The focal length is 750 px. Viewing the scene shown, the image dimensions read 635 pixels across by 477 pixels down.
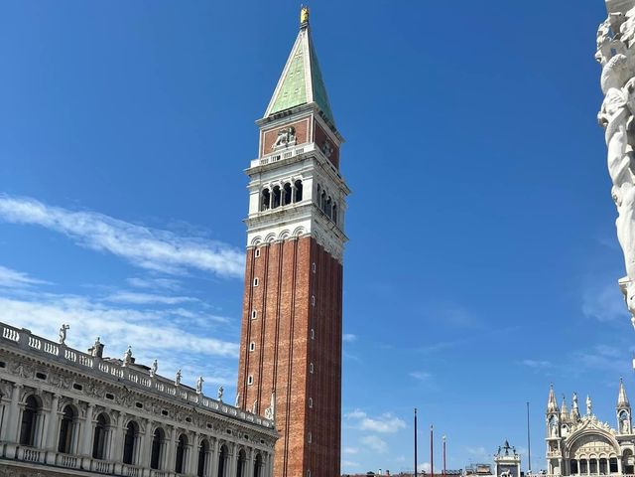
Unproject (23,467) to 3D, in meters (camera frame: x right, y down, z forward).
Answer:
(-13.31, 10.34, 33.97)

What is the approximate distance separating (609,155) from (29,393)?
104 feet

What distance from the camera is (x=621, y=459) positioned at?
7731 centimetres

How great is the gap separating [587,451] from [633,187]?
254 ft

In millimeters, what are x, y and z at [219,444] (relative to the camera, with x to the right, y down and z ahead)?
(-6527, 13750, 50156)

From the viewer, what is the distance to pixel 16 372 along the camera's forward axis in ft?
113

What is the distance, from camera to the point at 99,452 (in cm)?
3956

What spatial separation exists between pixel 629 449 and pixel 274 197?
45.0m

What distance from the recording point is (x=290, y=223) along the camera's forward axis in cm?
7131

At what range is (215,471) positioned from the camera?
49.0 m

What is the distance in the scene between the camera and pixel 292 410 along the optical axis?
211 feet

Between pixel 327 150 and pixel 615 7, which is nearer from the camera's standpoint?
pixel 615 7

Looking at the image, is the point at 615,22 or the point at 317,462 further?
the point at 317,462

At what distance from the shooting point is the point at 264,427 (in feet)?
184

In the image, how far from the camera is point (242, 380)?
68.1 metres

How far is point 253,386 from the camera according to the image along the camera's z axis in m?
67.3

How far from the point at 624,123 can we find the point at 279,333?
5924 cm

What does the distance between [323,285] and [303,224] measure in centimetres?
638

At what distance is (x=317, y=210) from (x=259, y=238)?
6397 mm

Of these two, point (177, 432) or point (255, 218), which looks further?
point (255, 218)

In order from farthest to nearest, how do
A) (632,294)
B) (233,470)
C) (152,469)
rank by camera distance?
(233,470), (152,469), (632,294)

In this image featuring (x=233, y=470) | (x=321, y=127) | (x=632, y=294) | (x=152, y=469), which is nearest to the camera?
(x=632, y=294)

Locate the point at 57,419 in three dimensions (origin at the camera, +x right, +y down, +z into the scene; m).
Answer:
(-12.65, 8.79, 36.47)
